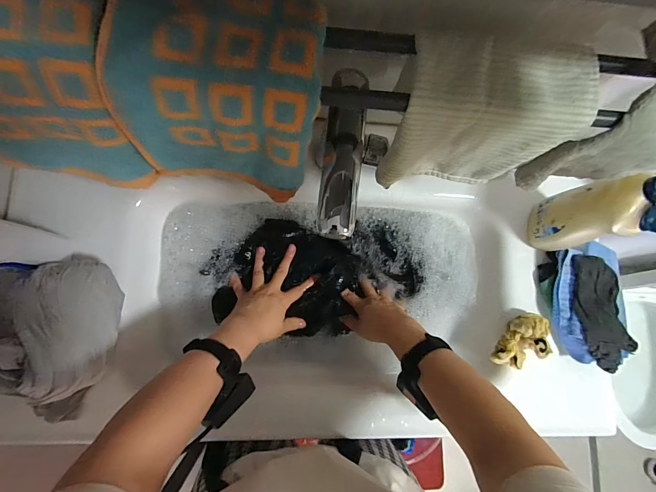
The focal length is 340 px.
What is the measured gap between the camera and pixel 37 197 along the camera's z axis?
1.600 feet

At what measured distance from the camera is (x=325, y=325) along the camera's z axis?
55.0 cm

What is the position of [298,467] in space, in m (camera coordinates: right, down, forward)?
(-0.030, 0.229, 0.348)

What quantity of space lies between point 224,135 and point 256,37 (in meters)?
0.084

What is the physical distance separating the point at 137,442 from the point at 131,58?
30.1 cm

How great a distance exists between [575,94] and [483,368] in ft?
1.351

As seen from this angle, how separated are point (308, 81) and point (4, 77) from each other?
0.716 feet

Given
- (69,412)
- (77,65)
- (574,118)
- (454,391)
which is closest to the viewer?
(77,65)

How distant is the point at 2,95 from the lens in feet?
0.820

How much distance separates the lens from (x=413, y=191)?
544mm

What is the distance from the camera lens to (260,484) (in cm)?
32.5

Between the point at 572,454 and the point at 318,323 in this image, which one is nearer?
the point at 318,323

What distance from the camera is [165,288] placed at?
51.9 cm

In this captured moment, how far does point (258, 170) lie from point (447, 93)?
190 millimetres

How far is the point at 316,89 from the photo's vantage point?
262mm

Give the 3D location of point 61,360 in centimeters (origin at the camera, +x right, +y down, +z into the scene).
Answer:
(-29.6, 12.8, 37.4)

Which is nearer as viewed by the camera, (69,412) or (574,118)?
(574,118)

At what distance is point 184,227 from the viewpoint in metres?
0.523

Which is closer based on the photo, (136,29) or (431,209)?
(136,29)

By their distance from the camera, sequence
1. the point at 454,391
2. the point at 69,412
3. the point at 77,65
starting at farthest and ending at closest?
the point at 69,412 → the point at 454,391 → the point at 77,65

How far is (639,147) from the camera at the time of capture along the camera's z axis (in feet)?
1.025

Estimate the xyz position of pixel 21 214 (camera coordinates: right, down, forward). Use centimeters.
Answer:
(-43.4, -4.4, 47.7)

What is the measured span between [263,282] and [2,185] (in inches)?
14.63
